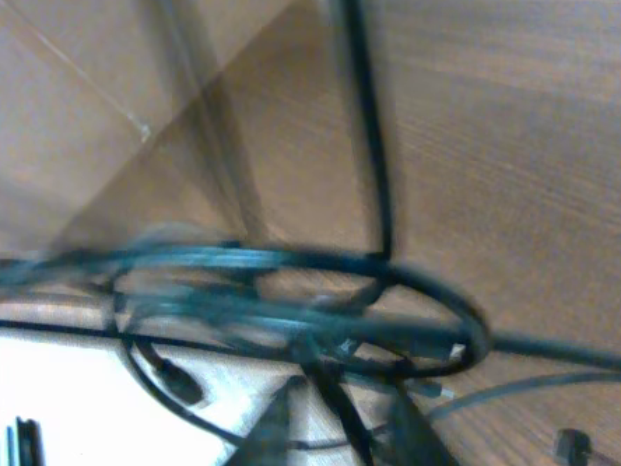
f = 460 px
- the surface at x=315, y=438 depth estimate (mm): 323
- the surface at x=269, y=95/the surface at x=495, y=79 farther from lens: surface at x=269, y=95
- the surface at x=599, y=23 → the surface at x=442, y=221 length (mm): 242
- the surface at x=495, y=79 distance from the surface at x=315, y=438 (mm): 361
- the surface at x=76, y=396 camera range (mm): 515
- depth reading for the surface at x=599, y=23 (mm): 393
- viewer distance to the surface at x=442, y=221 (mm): 368
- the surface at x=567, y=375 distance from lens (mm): 254
